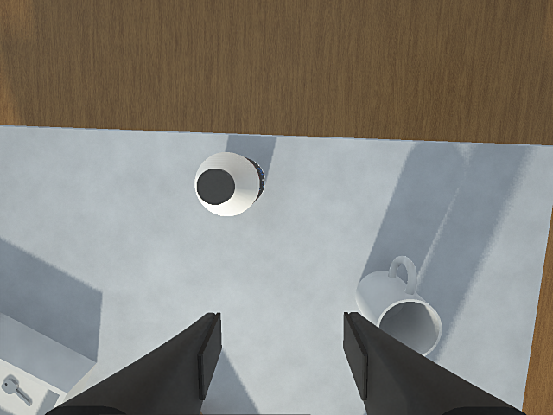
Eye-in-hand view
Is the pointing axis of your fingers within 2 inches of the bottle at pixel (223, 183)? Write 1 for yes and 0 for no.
0

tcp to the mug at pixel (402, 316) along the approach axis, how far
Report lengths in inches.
11.5 inches

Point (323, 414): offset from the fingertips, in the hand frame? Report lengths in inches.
2.6 inches right, then 12.3 inches down, then 12.2 inches forward

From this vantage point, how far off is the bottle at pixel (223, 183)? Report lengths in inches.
9.5 inches

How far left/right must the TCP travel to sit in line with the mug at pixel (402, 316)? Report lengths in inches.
6.7 inches right

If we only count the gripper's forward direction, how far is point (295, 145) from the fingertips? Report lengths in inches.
12.2 inches

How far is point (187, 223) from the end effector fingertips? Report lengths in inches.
13.4 inches

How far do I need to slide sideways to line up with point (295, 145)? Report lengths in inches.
0.8 inches right

